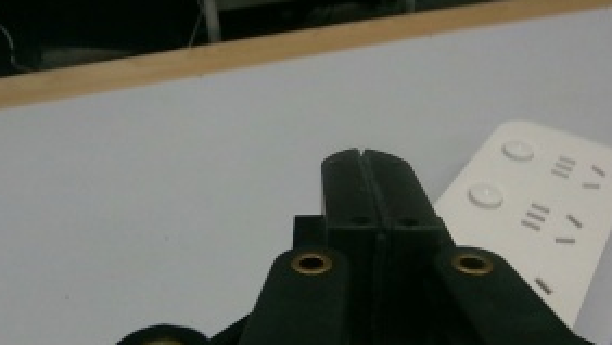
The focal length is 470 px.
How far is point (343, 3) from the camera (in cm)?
199.9
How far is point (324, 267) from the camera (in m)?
0.077
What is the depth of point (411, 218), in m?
0.086
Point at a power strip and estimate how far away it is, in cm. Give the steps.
Pixel: (530, 202)
Opposite edges: (478, 153), (604, 246)
Size in pixels = √((604 − 478)² + (246 − 153)²) = 157 px
True size ≈ 7.4 cm
Depth = focal length × true size / size in pixels = 470 × 7.4 / 157 = 22.2 cm
